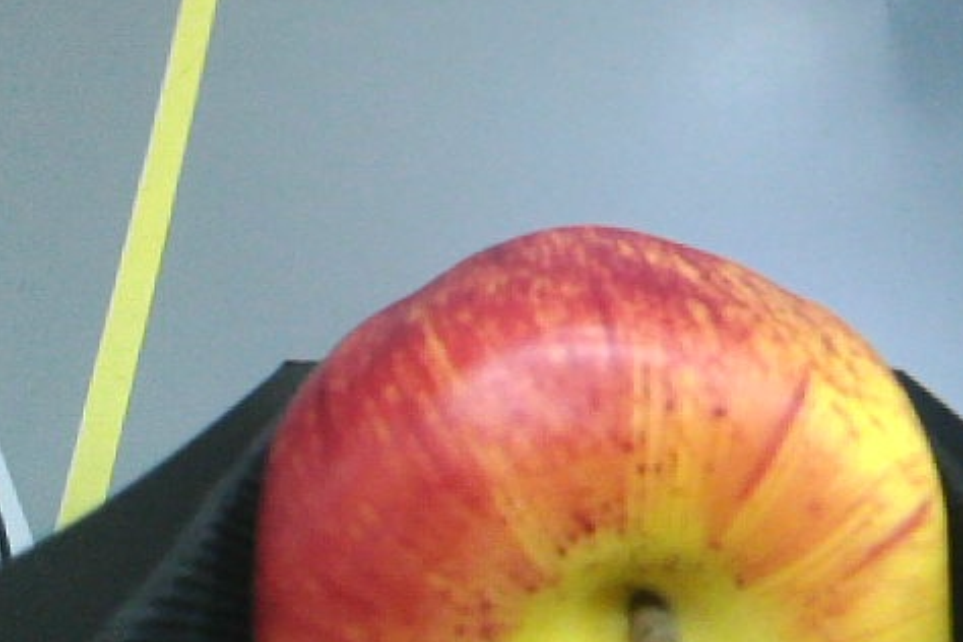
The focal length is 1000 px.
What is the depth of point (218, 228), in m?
1.385
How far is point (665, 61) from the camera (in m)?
1.391
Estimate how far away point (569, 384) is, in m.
0.087
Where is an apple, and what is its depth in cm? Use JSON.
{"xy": [604, 472], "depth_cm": 8.5}
